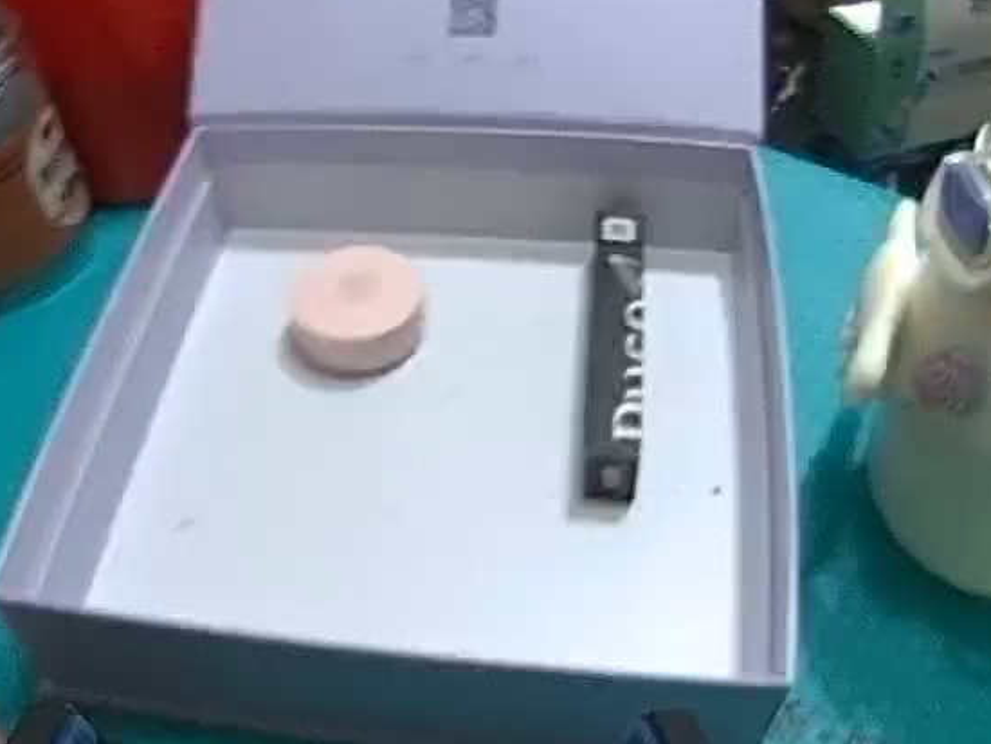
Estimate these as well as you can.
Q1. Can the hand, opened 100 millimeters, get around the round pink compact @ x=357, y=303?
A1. yes

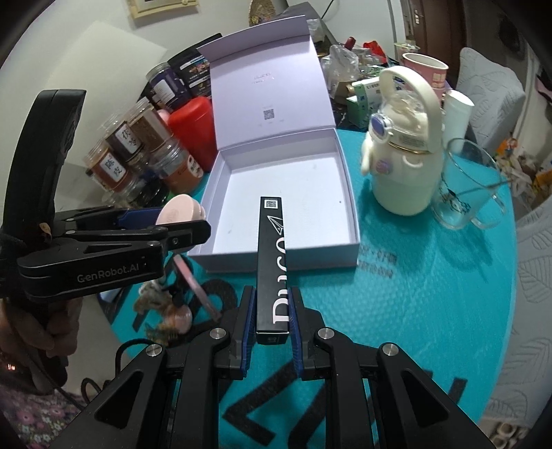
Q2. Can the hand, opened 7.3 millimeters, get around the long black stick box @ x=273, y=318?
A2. no

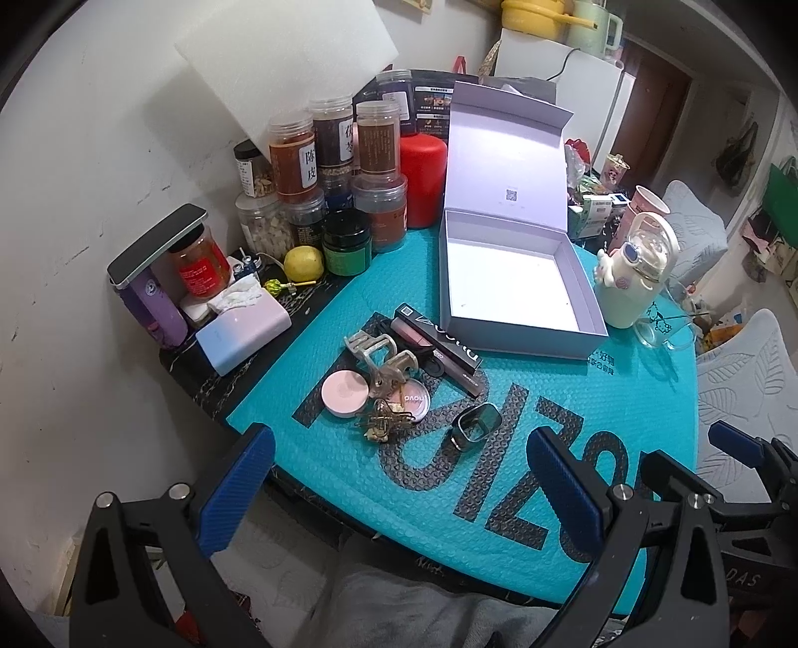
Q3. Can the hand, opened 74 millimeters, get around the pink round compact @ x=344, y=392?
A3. yes

